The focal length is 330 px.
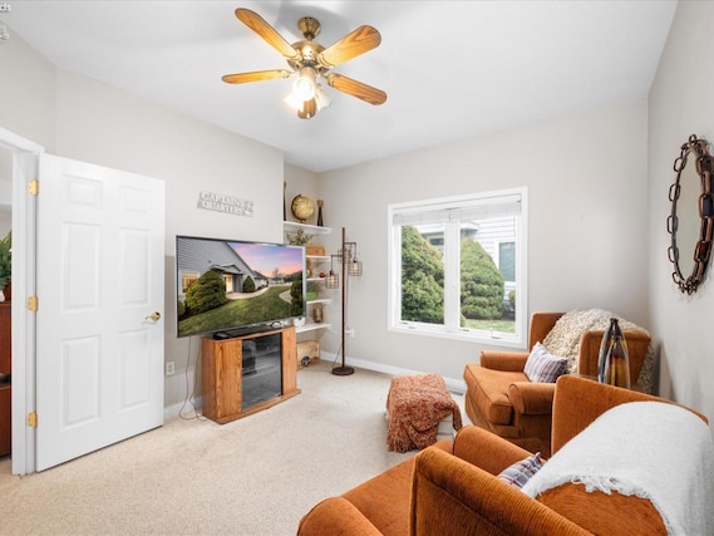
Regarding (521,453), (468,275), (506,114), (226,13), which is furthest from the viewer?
(468,275)

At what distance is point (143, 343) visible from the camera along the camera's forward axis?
8.60 ft

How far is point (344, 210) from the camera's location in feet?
14.7

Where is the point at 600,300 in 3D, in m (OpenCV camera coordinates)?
(2.08, 0.28, 2.81)

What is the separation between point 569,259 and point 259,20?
2.94 metres

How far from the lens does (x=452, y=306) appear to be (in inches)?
145

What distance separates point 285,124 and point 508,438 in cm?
315

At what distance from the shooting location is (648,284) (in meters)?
2.58

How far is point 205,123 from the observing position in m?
3.22

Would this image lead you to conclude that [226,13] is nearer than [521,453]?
No

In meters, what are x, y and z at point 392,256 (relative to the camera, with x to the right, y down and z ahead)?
(0.43, -0.14, 4.08)

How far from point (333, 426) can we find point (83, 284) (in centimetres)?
208

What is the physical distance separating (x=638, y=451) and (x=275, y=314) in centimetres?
305

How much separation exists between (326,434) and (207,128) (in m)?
2.95

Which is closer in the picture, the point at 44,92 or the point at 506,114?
the point at 44,92

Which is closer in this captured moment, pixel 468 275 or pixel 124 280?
pixel 124 280

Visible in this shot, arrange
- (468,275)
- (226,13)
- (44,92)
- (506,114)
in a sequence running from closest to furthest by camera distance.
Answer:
(226,13)
(44,92)
(506,114)
(468,275)

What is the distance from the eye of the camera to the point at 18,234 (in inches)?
82.8

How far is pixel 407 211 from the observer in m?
3.98

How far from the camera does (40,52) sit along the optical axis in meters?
2.24

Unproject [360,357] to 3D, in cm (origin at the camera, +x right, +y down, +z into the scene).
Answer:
(5, 115, 432)

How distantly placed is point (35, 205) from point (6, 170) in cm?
51

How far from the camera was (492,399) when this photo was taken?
2.09 meters
